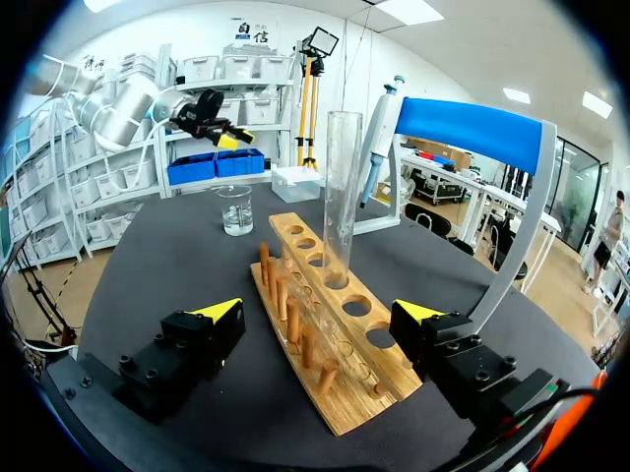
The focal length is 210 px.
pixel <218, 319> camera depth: 8.1 centimetres.
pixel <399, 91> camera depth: 25.2 centimetres.
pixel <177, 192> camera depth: 170.0 centimetres.
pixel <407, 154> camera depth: 192.6 centimetres.
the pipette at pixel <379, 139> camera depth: 27.9 centimetres.
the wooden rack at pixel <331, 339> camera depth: 18.5 centimetres.
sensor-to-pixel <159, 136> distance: 117.3 centimetres.
